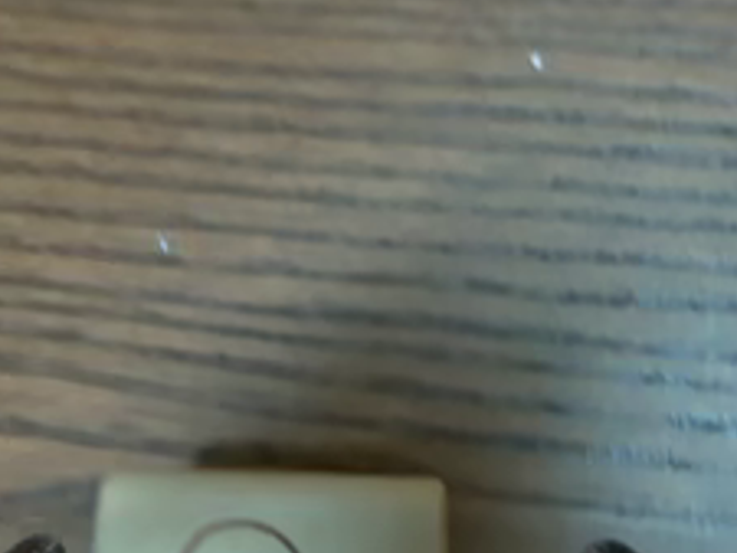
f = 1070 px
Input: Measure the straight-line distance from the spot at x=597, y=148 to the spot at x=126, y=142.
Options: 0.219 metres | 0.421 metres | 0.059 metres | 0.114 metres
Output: 0.059 metres
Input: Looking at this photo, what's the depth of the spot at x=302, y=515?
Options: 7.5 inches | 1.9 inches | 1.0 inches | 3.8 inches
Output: 3.8 inches
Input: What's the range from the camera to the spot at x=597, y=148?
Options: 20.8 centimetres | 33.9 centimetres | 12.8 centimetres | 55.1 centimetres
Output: 12.8 centimetres
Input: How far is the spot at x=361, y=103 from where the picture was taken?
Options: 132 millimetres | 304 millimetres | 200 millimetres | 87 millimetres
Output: 132 millimetres
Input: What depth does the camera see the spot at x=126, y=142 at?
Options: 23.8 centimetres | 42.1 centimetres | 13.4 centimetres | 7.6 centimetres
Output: 13.4 centimetres
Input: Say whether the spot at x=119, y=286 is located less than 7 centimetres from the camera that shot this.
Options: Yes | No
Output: No
